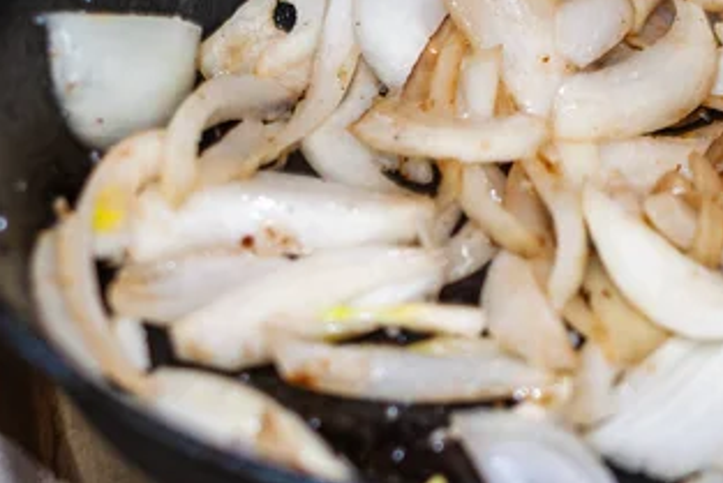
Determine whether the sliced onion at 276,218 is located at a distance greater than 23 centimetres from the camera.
yes

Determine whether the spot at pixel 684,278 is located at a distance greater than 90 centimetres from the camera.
no

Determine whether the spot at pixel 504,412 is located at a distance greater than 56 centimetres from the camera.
no

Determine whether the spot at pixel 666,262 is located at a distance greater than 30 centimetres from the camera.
yes

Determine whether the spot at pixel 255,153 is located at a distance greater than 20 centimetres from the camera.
yes

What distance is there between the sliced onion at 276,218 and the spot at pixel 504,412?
0.062 metres

